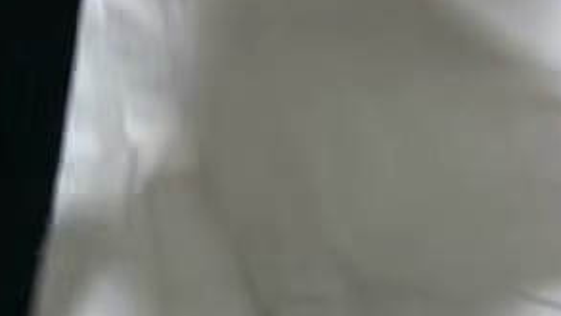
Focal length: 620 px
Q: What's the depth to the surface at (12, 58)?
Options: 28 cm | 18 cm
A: 18 cm
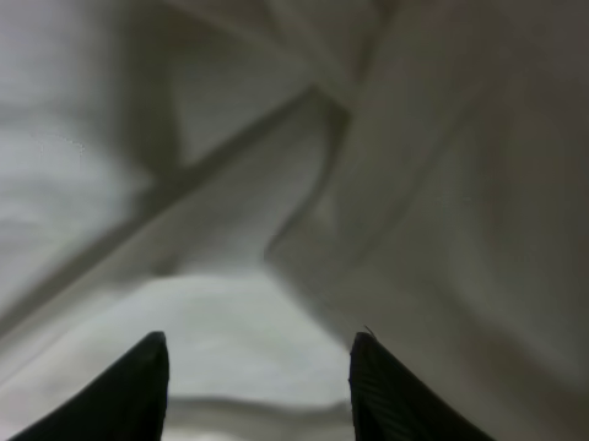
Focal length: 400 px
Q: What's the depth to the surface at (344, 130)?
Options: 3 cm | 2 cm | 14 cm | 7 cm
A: 14 cm
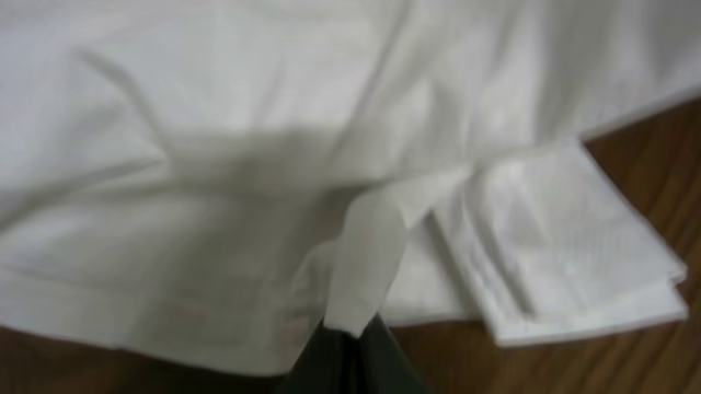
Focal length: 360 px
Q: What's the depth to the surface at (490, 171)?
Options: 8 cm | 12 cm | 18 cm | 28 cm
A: 12 cm
